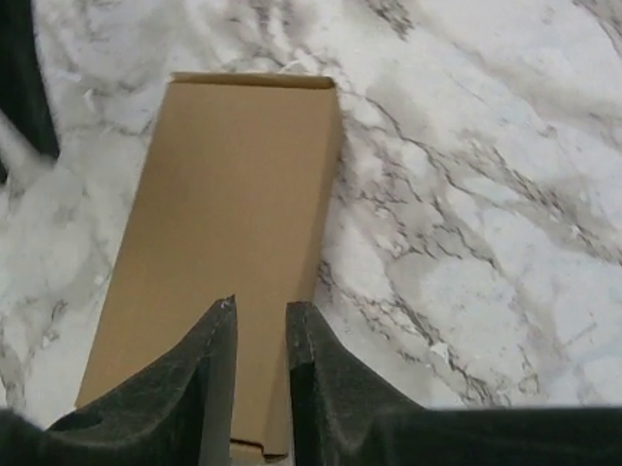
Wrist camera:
Is the point at (165, 221) or is the point at (198, 42) the farther one from the camera?
Looks like the point at (198, 42).
From this vantage point, how far off is the point at (378, 196) in metres?
Roughly 0.316 m.
checking depth order, the point at (560, 5) or the point at (557, 378) nearer the camera?
The point at (557, 378), I think.
Let me know the depth of the point at (329, 266). Use metres.
0.306 m from the camera.
At what distance from the camera does the point at (95, 183) appear in metres?
About 0.350 m.
What is the true 3D distance from the point at (198, 42) to the point at (165, 221) in metres?
About 0.160 m apart.
